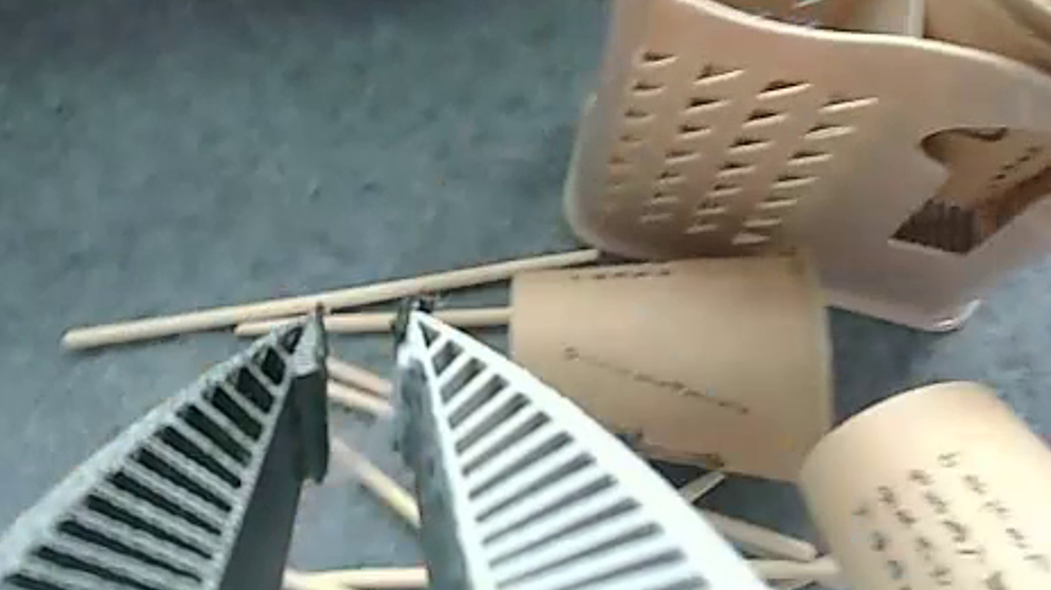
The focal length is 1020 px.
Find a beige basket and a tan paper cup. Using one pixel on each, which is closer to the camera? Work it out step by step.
Beige basket: at (775, 89), depth ≈ 25.7 cm
Tan paper cup: at (700, 359), depth ≈ 29.5 cm
Comparison: 25.7 < 29.5
Closer: beige basket
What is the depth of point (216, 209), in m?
0.395
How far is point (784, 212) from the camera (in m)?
0.314
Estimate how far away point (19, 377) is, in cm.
36.9
